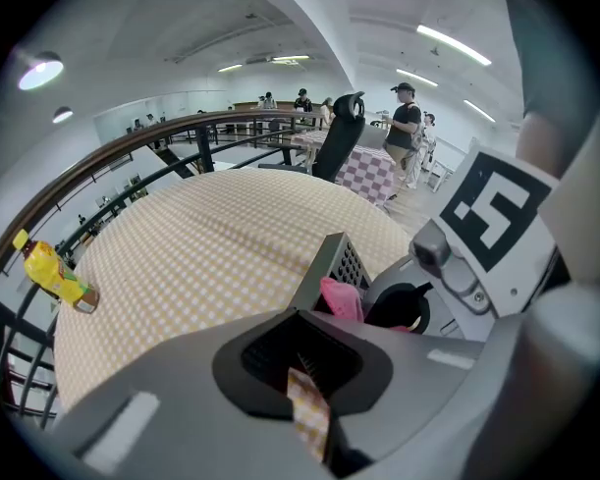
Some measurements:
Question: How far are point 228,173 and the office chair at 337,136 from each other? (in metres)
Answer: Approximately 0.787 meters.

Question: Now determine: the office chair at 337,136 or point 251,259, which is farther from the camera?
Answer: That would be the office chair at 337,136.

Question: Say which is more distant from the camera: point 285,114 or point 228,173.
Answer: Point 285,114 is the farther one.

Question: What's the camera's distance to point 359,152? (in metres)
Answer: I'd estimate 1.232 meters.

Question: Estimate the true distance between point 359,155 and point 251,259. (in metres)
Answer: About 1.450 meters apart.

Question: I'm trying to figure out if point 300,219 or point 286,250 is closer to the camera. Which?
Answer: I'd say point 286,250.

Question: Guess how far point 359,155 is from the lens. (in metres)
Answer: Close to 1.247 meters.

